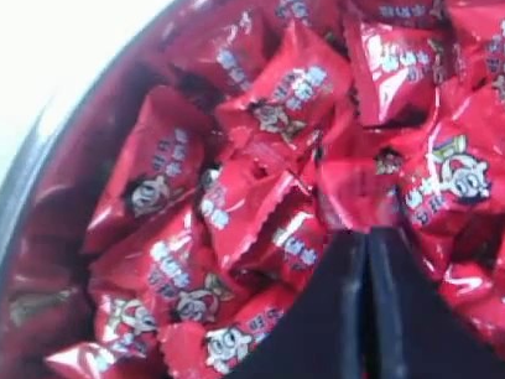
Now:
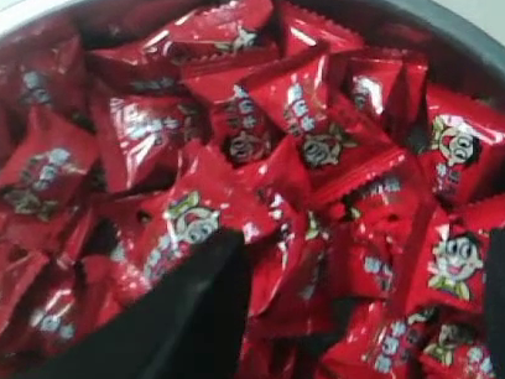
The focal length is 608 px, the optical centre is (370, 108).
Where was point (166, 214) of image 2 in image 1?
[430, 156]
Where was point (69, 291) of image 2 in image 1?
[312, 217]
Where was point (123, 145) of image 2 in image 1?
[375, 75]
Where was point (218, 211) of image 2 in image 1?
[485, 162]
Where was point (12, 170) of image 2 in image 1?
[266, 84]
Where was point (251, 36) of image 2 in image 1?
out of view
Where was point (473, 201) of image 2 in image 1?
out of view
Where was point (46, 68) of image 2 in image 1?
out of view
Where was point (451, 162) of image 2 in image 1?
out of view
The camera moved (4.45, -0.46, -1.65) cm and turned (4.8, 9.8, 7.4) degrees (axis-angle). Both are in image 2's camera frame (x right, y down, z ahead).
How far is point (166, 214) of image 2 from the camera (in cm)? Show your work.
Same point in image 1: (430, 156)
Lens distortion: small
Without the rotation = (430, 156) rotated by (-4.8, -9.8, -7.4) degrees = (335, 206)
Shift in x = 335 - 166 = 169 px
Pixels from centre = 335 - 370 = -35 px
Depth = (focal length * move right - pixels from centre * move ahead) / shift = (608 * 4.45 - (-35) * (-1.65)) / 169 = (2705.6 - 57.75) / 169 = 2647.85 / 169 = 15.7 cm
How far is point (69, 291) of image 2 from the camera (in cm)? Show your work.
Same point in image 1: (312, 217)
Lens distortion: small
Without the rotation = (312, 217) rotated by (-4.8, -9.8, -7.4) degrees = (221, 289)
Shift in x = 221 - 69 = 152 px
Pixels from centre = 221 - 370 = -149 px
Depth = (focal length * move right - pixels from centre * move ahead) / shift = (608 * 4.45 - (-149) * (-1.65)) / 152 = (2705.6 - 245.85) / 152 = 2459.75 / 152 = 16.2 cm
